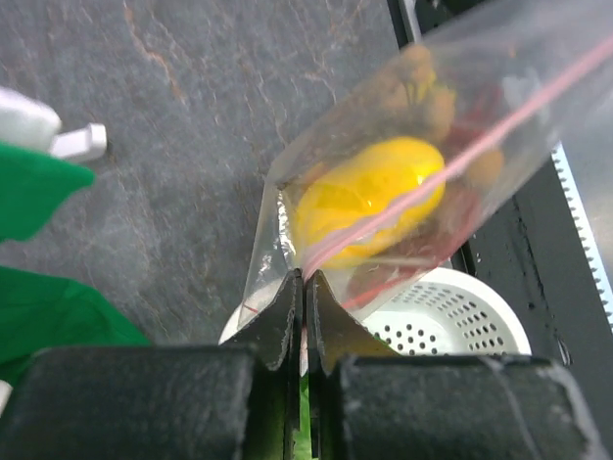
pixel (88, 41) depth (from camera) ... 49cm
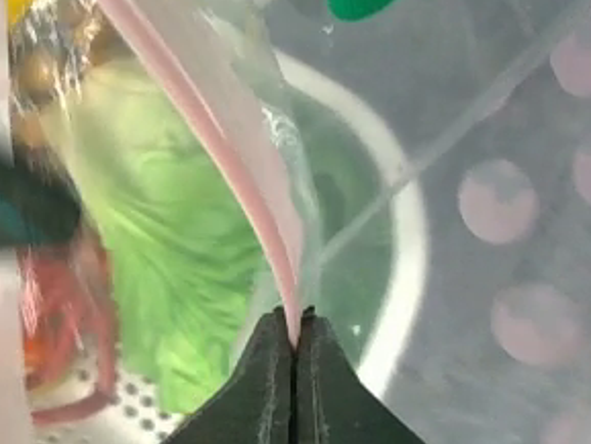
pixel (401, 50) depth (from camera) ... 38cm
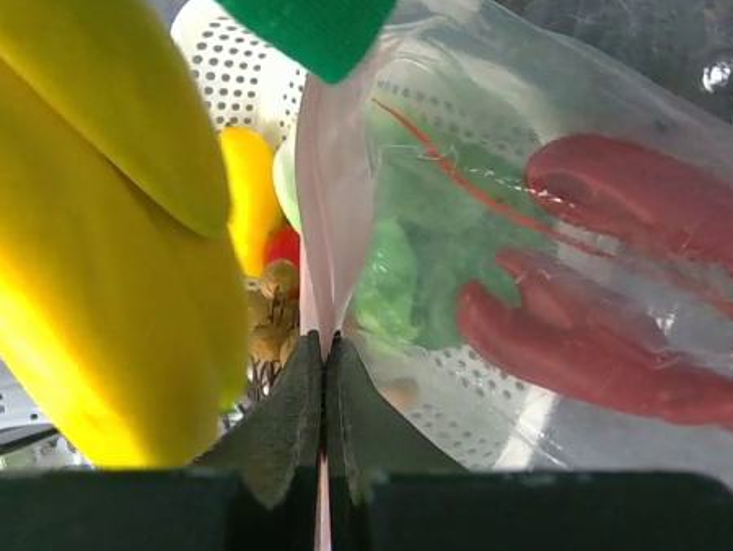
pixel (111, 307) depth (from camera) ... 12cm
